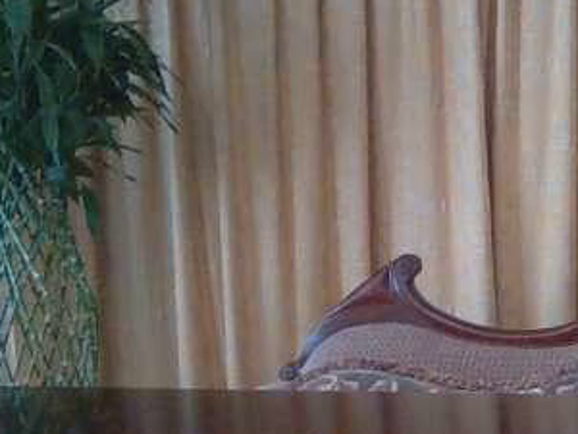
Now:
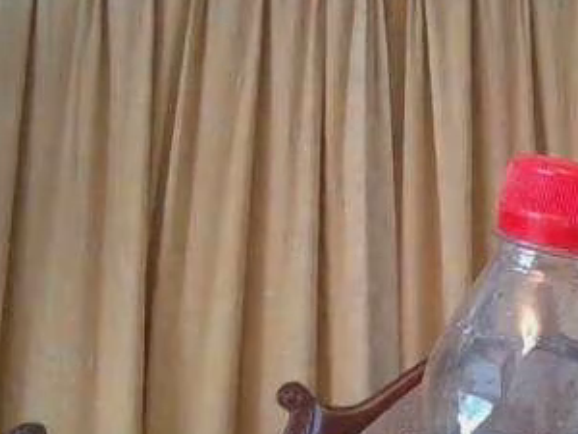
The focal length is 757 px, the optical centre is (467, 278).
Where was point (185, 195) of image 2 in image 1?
[515, 39]
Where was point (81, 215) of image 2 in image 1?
[424, 70]
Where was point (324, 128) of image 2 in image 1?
out of view
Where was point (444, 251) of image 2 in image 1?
out of view
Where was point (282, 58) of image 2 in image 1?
out of view
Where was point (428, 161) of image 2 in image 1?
out of view
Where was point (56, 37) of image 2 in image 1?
out of view
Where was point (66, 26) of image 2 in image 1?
out of view
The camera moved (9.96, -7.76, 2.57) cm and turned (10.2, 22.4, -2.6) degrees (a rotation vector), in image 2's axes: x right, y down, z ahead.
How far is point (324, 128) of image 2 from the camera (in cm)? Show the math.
Same point in image 1: out of view, so can't triangulate
Estimated depth: about 226.4 cm
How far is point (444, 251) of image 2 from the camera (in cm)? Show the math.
Same point in image 1: out of view, so can't triangulate
Estimated depth: about 226.4 cm
